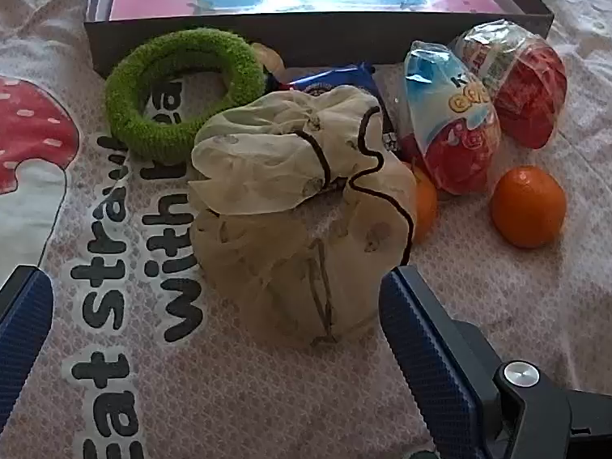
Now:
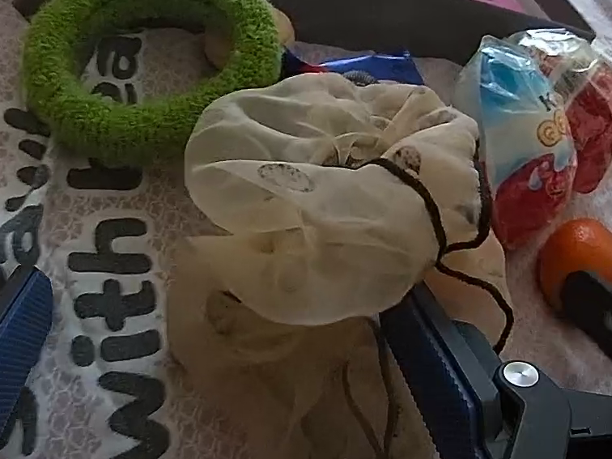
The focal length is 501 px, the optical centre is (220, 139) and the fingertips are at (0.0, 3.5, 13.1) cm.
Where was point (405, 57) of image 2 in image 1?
[360, 67]
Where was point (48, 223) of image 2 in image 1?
[129, 198]
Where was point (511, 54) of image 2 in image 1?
[432, 51]
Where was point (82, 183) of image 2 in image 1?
[149, 175]
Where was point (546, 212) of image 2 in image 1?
[469, 161]
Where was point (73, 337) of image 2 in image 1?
[146, 261]
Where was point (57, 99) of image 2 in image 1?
[128, 126]
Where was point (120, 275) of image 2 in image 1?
[174, 225]
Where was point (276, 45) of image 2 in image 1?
[258, 75]
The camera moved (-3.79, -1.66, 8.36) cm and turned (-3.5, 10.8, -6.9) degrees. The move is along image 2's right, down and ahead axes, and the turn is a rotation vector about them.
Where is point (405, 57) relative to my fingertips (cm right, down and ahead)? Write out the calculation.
Match in image 1: (360, 67)
Lens distortion: small
Without the rotation = (360, 67) rotated by (3.5, -10.8, 6.9) degrees = (272, 50)
Disparity in x = 272 - 405 = -133 px
Pixels from centre = 272 - 220 = 52 px
Depth = (focal length * move right - pixels from centre * move ahead) / disparity = (501 * (-3.79) - 52 * 8.36) / (-133) = (-1898.79 - 434.72) / (-133) = -2333.51 / (-133) = 17.5 cm
Right of the camera ≈ 6.9 cm
Down from the camera ≈ -3.1 cm
From the fingertips = (right, down, depth) - fingertips = (6.9, -3.1, 17.5) - (0.0, 3.5, 13.1) = (6.9, -6.6, 4.4) cm
Between the fingers? no
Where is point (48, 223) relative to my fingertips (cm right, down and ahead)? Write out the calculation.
Match in image 1: (129, 198)
Lens distortion: small
Without the rotation = (129, 198) rotated by (3.5, -10.8, 6.9) degrees = (23, 152)
Disparity in y = 152 - 223 = -71 px
Pixels from centre = 152 - 139 = 13 px
Depth = (focal length * move down - pixels from centre * move ahead) / disparity = (501 * (-1.66) - 13 * 8.36) / (-71) = (-831.66 - 108.68) / (-71) = -940.34 / (-71) = 13.2 cm
Right of the camera ≈ -4.8 cm
Down from the camera ≈ 2.3 cm
From the fingertips = (right, down, depth) - fingertips = (-4.8, 2.3, 13.2) - (0.0, 3.5, 13.1) = (-4.8, -1.2, 0.1) cm
Between the fingers? maybe
